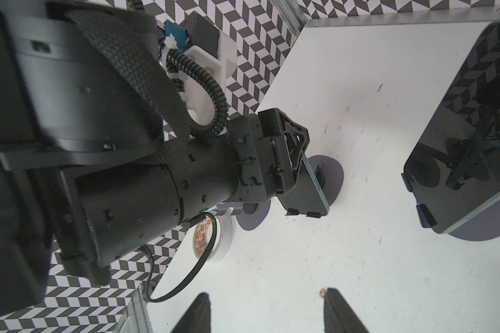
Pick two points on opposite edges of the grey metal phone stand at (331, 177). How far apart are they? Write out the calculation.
Real size ≈ 6.5 cm
Edges: (321, 154), (338, 193)
Apparent size = √((338 − 321)² + (193 − 154)²) = 43 px
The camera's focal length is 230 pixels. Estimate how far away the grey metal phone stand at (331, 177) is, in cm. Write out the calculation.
Distance = focal length × real size / apparent size = 230 × 6.5 / 43 = 34.8 cm
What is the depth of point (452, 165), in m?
0.172
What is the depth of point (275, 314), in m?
0.330
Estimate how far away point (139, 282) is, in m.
0.588
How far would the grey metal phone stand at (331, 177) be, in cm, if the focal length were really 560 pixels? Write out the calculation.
Distance = focal length × real size / apparent size = 560 × 6.5 / 43 = 84.7 cm
